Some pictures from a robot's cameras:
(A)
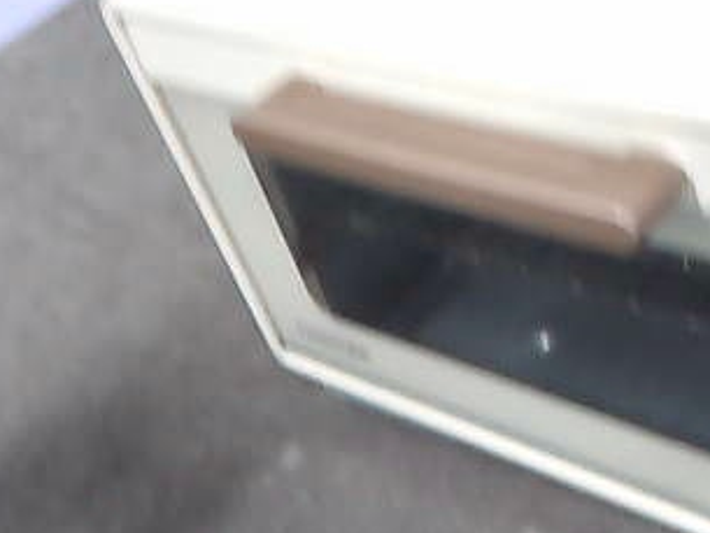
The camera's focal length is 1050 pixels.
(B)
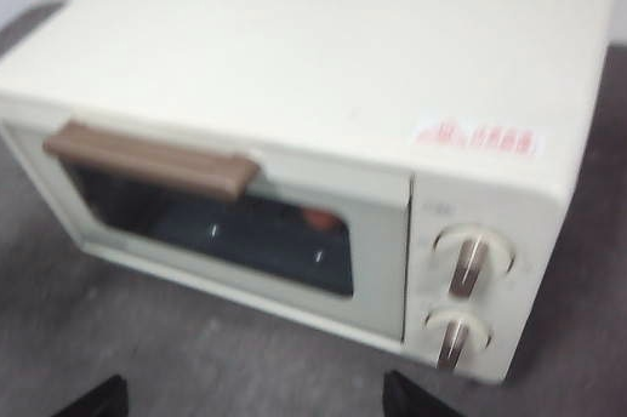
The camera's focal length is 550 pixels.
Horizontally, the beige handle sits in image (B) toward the left.
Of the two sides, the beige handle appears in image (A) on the right.
